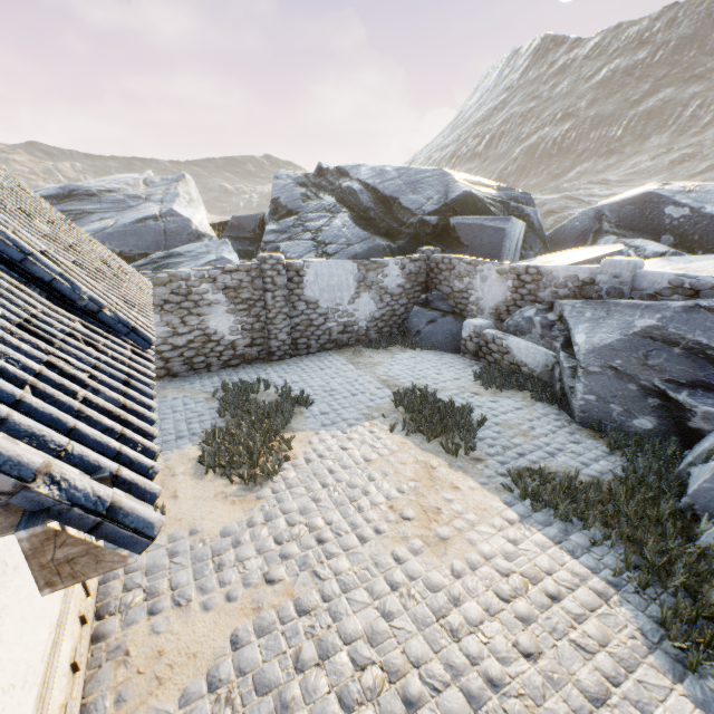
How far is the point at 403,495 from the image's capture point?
18.4ft

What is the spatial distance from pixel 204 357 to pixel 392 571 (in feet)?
26.7

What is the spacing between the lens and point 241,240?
2134cm

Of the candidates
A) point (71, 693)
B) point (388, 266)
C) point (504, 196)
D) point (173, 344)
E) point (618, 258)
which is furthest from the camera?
point (504, 196)

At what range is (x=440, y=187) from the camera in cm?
1661

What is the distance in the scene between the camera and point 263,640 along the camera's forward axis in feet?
12.0

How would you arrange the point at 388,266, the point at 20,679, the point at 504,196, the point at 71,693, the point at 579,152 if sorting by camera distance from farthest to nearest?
the point at 579,152
the point at 504,196
the point at 388,266
the point at 71,693
the point at 20,679

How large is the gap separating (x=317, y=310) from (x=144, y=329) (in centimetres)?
856

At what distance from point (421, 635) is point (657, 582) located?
8.91ft

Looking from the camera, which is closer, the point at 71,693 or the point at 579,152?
the point at 71,693

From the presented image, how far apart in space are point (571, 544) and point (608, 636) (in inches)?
45.4

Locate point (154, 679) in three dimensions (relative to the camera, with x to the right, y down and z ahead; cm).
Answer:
(-189, 302, 334)

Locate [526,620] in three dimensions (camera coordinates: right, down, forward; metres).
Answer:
(1.81, 2.82, 3.82)

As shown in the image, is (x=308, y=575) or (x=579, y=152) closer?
(x=308, y=575)

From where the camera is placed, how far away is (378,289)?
12516 millimetres

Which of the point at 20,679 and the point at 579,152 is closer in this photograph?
the point at 20,679

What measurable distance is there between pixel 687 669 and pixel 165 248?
1981cm

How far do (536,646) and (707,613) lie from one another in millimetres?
1931

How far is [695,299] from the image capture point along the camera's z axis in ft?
23.9

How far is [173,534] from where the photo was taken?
16.1 feet

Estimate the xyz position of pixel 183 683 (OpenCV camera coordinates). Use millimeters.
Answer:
(-1611, 3030, 3314)

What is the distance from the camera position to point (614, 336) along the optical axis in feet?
23.9

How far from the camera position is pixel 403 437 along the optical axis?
23.5ft
